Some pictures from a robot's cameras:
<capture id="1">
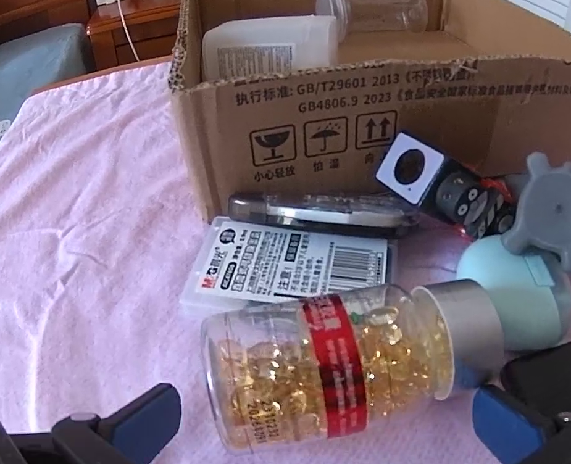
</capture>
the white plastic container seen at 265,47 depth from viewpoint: 27.7 centimetres
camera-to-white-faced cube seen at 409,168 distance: 20.2 centimetres
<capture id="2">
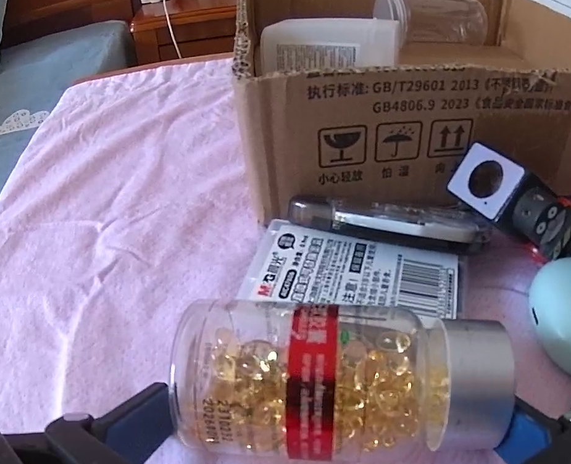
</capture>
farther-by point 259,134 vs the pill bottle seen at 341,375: 6.9 centimetres
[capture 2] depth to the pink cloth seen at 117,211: 23.4 centimetres
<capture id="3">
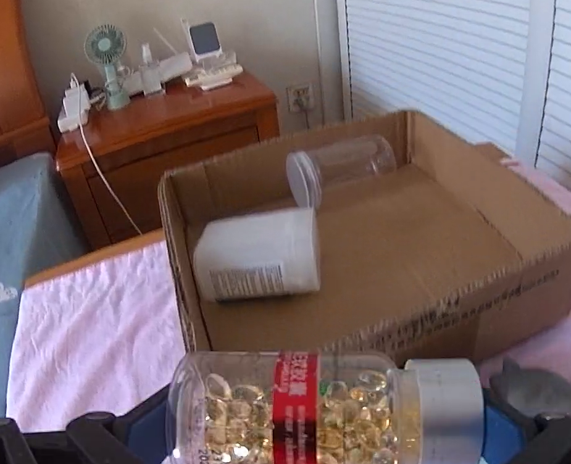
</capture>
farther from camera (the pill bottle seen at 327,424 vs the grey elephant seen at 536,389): the grey elephant
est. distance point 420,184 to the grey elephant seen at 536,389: 26.7 centimetres
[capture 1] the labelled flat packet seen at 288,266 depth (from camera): 19.4 centimetres
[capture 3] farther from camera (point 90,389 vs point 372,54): point 372,54
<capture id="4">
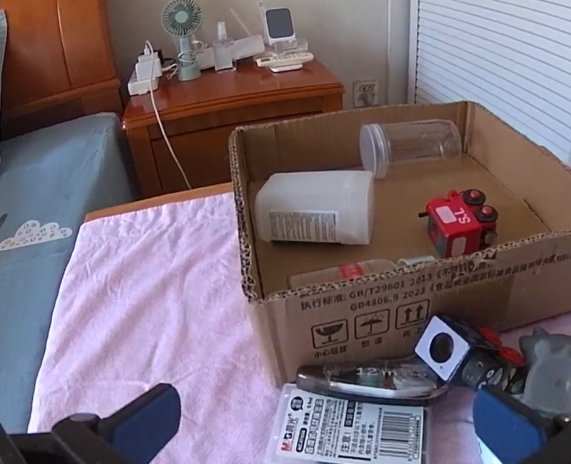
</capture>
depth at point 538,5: 70.9 centimetres
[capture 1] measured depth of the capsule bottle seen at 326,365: 12.3 centimetres
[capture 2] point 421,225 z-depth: 17.6 centimetres
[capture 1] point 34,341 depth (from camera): 18.3 centimetres
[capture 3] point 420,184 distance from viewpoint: 43.2 centimetres
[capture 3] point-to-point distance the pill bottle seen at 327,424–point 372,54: 120.5 centimetres
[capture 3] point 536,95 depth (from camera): 62.8 centimetres
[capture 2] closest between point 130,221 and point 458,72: point 458,72
